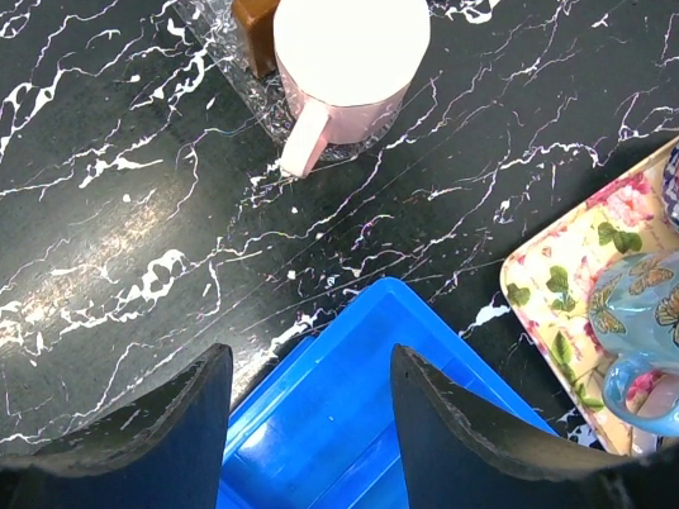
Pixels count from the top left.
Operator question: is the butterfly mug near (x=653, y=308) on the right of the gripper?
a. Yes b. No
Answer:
a
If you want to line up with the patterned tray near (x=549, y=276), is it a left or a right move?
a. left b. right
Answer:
b
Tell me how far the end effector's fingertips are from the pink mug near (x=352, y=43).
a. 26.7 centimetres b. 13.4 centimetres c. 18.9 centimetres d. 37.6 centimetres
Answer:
c
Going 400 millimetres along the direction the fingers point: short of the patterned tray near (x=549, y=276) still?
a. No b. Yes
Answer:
a
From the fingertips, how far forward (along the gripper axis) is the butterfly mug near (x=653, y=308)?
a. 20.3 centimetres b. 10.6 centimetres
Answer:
b
